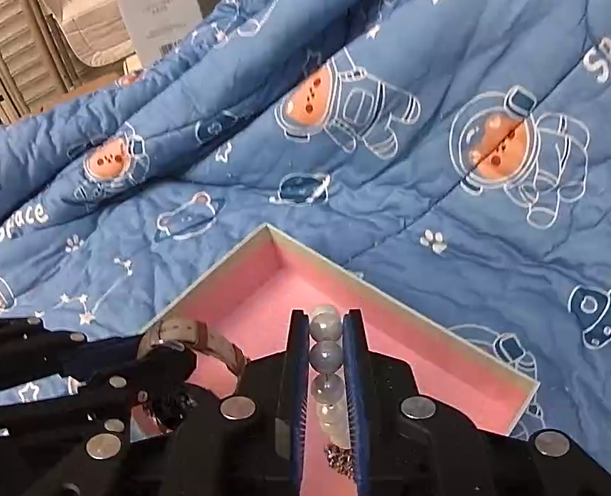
Question: is the camera less than 20 centimeters away from the point at (9,423)
Answer: Yep.

Question: Camera distance of the point at (170,59)? Tell me briefly.
Answer: Measured from the camera, the point at (170,59) is 40.0 centimeters away.

Question: So how far is the point at (576,187) from the point at (9,423)? Tell me briefly.
Answer: Going straight from the point at (576,187) to the point at (9,423) covers 33.8 centimeters.

Question: distance camera the point at (518,232)
Tell me briefly.
Answer: From the viewpoint of this photo, the point at (518,232) is 28.4 centimeters away.

